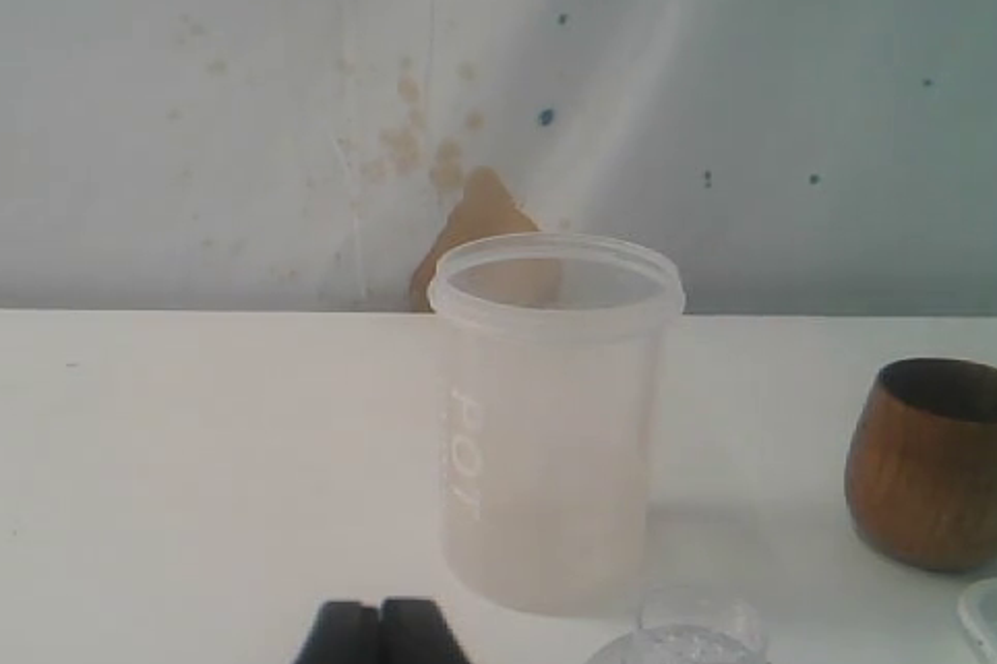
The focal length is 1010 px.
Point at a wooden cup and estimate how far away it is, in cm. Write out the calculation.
Pixel: (940, 464)
Edges: (934, 358), (934, 571)
Size in pixels = 571 − 358 = 213 px
True size ≈ 9.1 cm
Depth = focal length × true size ÷ size in pixels = 1010 × 9.1 ÷ 213 = 43.2 cm
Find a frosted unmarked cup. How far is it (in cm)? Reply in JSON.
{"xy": [551, 433], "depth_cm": 37.4}
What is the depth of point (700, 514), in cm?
48.3
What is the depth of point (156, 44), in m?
0.66
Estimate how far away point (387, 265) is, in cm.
72.3
